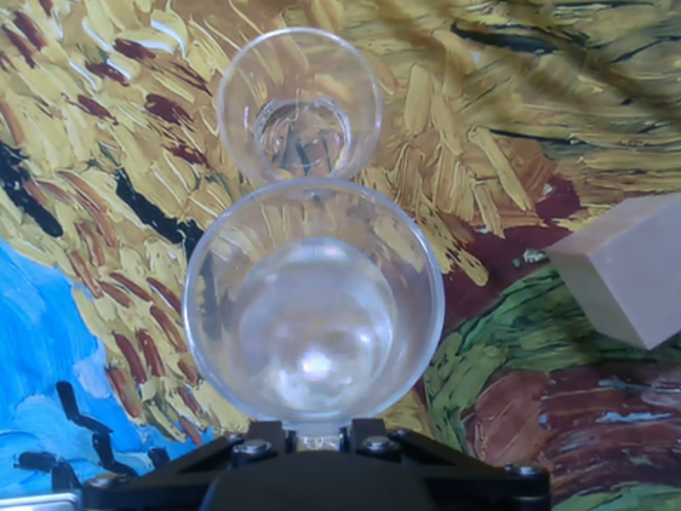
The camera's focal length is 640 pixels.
How far into the scene is the tan block seen at (646, 270), counting from the camera?
approximately 33.0 cm
Is the gap between the camera and the spot at pixel (664, 239) smaller than 10 cm? Yes or no?
no
What distance is the spot at pixel (2, 377) from the camera at?
approximately 37.6 cm
Please tell me the depth of the spot at pixel (369, 27) as seen from the camera.
approximately 37.6 cm
Find the depth of the spot at pixel (630, 120).
approximately 37.7 cm
The spot at pixel (37, 233) — depth?
approximately 37.4 cm
